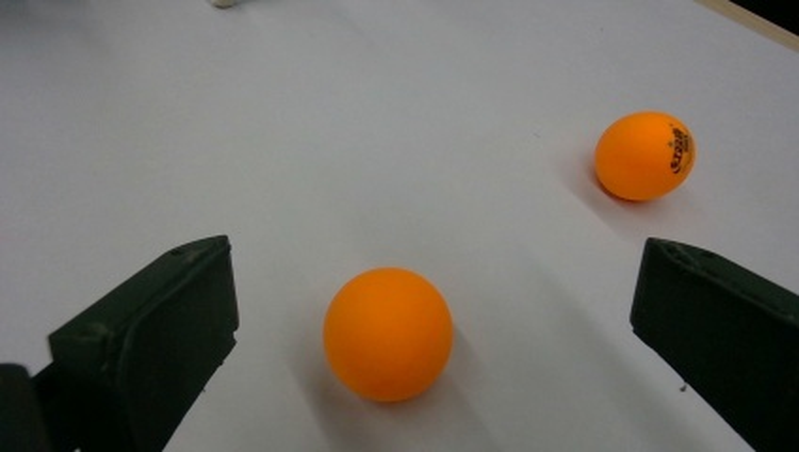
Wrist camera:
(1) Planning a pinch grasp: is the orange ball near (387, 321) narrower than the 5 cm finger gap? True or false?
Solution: True
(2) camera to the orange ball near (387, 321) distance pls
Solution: Around 11 cm.
